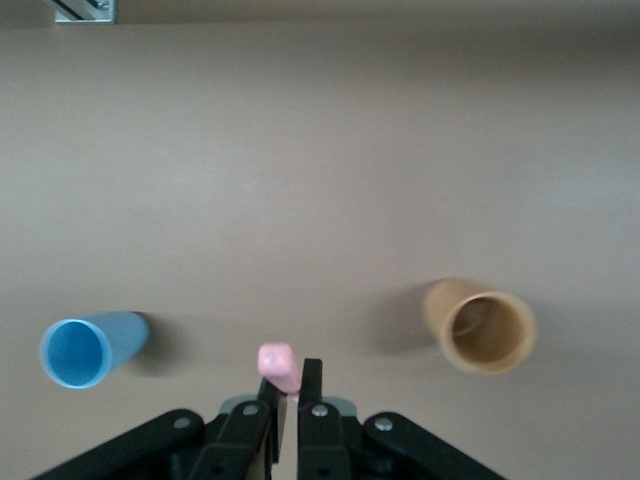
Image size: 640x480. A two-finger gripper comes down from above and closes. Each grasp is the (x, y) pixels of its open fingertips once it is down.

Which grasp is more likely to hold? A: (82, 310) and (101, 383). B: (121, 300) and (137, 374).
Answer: A

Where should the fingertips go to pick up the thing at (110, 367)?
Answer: [[77, 311], [107, 380]]

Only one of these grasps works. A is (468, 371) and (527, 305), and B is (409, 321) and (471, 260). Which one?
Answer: A

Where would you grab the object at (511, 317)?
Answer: [[434, 334], [479, 279]]

